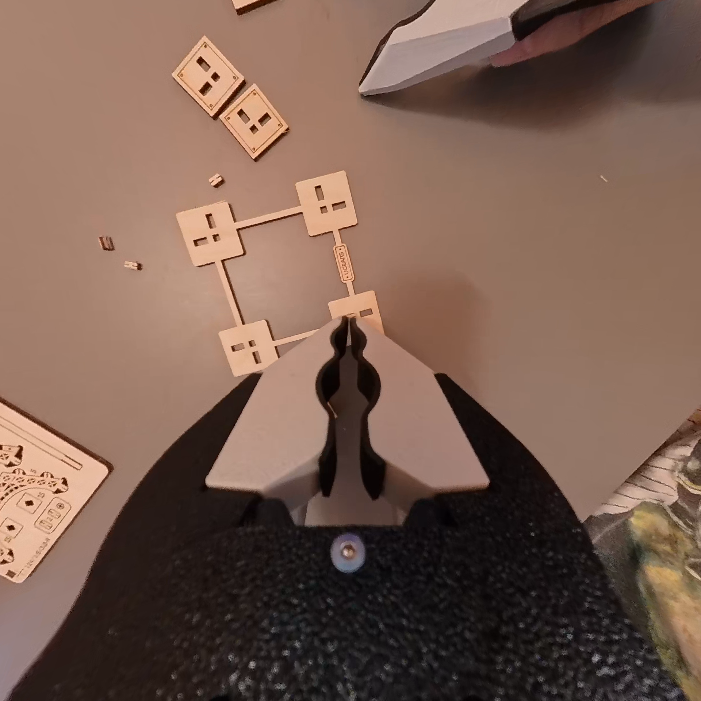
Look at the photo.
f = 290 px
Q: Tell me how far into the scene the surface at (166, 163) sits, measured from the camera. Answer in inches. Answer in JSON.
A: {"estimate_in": 5.5}
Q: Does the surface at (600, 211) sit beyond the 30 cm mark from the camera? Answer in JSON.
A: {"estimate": false}
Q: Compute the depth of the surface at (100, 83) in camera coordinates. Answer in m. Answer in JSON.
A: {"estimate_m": 0.131}
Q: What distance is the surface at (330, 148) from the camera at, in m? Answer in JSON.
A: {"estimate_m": 0.144}
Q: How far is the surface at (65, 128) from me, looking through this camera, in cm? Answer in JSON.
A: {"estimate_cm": 13.3}
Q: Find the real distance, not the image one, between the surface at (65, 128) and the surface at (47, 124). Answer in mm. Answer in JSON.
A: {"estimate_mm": 7}
